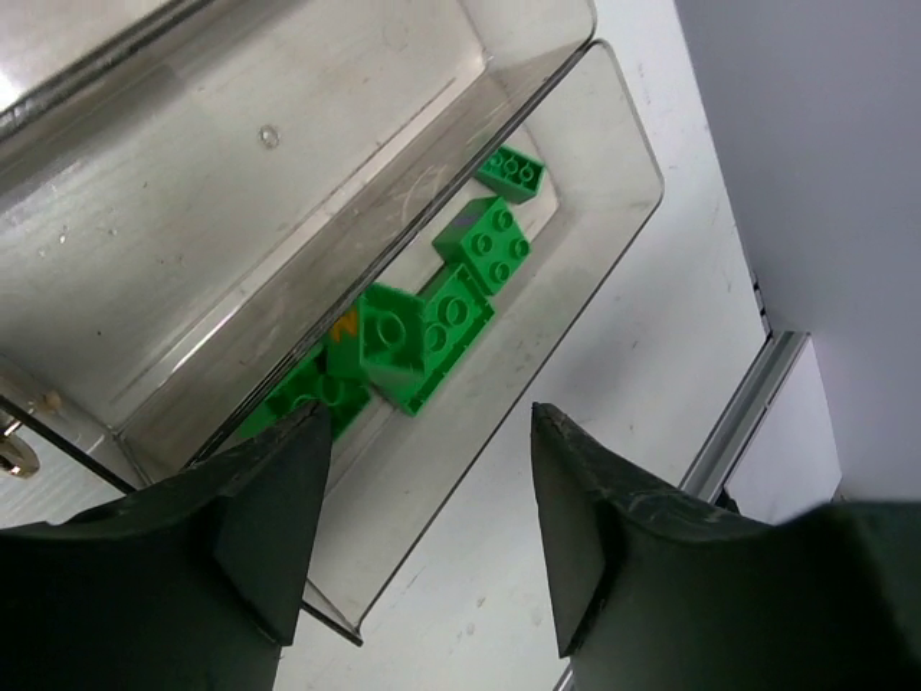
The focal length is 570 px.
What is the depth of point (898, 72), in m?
0.349
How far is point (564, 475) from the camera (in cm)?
10.3
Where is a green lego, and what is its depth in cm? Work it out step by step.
Position in the image: (484, 241)
Endpoints: (456, 216), (518, 268)
Size in pixels = √((518 - 456)² + (268 - 216)²) = 81 px
Actual size ≈ 3.6 cm
Depth = focal length · actual size / size in pixels = 570 · 3.6 / 81 = 25.3 cm
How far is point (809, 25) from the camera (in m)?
0.359
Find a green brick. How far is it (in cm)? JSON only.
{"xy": [458, 310], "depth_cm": 25.2}
